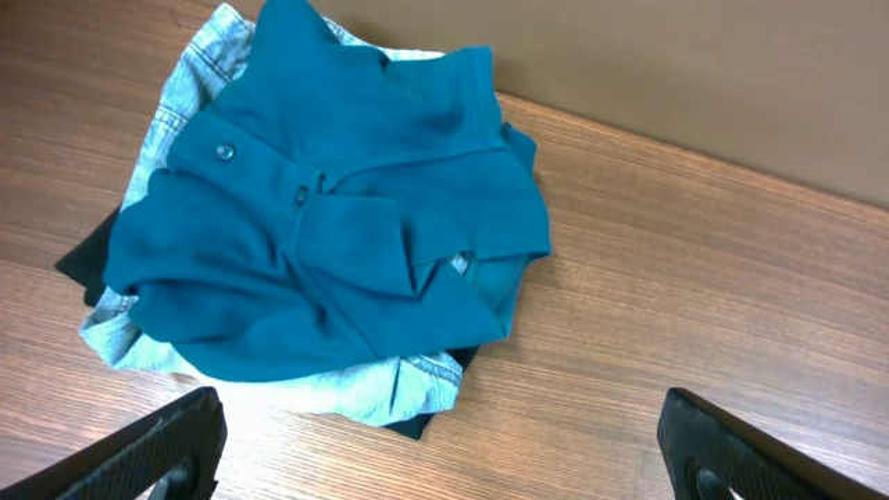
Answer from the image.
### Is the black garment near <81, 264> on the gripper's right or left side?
Left, judging by the image.

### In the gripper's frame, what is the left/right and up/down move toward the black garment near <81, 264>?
Shift 27.5 cm left and 8.5 cm down.

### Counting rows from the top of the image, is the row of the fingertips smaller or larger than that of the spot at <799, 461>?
The row number is smaller for the fingertips.

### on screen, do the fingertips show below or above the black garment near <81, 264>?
The fingertips appear below the black garment near <81, 264> in the photo.

